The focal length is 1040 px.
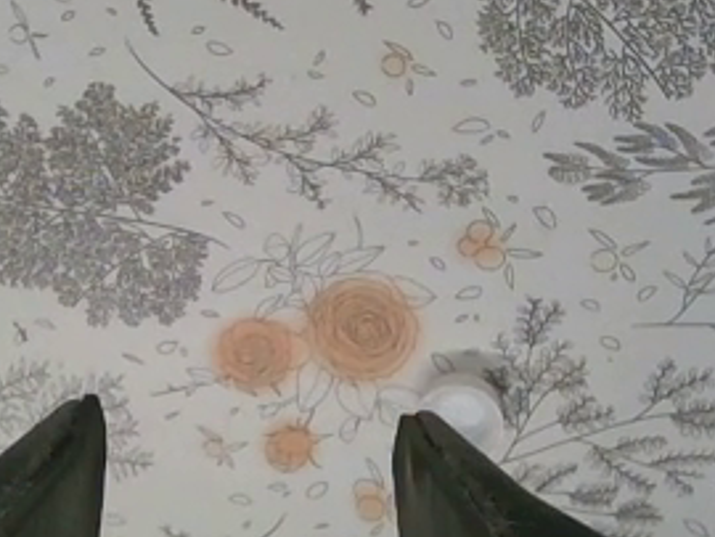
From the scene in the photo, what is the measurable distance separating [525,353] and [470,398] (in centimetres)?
2.5

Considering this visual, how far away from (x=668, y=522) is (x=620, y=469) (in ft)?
0.087

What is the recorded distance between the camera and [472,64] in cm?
33.9

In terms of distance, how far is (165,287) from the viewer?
0.379m

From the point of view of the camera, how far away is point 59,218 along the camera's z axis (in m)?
0.376

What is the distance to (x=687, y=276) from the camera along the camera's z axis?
0.350 m

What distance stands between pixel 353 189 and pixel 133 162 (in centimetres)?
7.9

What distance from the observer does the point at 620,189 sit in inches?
13.58

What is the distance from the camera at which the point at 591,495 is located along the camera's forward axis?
0.379 m

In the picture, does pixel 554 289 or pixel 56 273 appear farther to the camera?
pixel 56 273

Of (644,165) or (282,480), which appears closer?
(644,165)

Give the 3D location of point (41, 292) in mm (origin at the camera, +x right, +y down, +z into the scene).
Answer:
(-121, 9, 387)

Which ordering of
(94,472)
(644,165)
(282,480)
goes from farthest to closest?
(282,480) > (644,165) > (94,472)

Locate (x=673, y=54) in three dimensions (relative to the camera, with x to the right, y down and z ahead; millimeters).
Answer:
(96, -66, 330)

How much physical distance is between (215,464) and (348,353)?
0.072 metres

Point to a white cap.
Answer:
[467, 411]

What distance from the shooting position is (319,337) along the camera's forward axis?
1.232 ft

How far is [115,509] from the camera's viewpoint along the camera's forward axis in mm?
411
